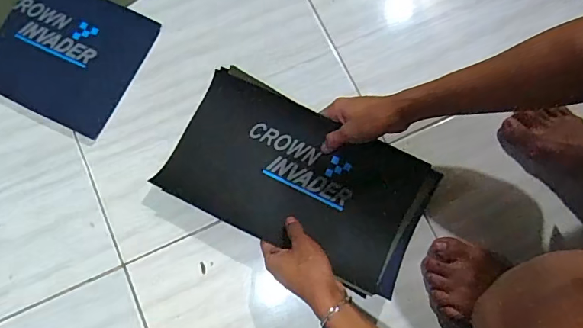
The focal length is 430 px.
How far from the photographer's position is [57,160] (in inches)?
24.14

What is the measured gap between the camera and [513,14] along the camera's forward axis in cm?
68.9

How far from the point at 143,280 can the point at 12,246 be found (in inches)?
7.37

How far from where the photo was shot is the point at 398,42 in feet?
2.197

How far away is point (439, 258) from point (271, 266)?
22.8cm

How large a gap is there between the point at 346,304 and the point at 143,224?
0.995ft

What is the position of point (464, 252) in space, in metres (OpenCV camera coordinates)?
(0.230, 0.118, 0.578)

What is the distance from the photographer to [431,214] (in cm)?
59.2

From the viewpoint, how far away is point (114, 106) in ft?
2.104

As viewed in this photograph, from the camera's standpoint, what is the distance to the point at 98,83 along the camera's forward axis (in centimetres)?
65.5

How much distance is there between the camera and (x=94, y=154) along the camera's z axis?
617 mm

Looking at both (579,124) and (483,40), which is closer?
(579,124)

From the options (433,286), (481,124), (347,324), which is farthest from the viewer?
(481,124)

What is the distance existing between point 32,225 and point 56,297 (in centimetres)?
10.6

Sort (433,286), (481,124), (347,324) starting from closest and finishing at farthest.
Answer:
1. (347,324)
2. (433,286)
3. (481,124)

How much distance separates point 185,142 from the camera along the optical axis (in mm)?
619

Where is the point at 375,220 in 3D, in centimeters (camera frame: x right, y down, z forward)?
(11.3, 7.7, 58.7)

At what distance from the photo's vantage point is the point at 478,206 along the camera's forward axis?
1.970ft

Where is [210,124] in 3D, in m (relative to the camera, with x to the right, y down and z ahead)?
(-0.117, -0.056, 0.623)

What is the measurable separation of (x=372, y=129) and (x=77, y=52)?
0.458 metres

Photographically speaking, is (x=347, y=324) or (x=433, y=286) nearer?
(x=347, y=324)

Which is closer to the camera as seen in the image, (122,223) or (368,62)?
(122,223)

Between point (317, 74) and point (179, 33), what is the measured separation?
21.9 cm
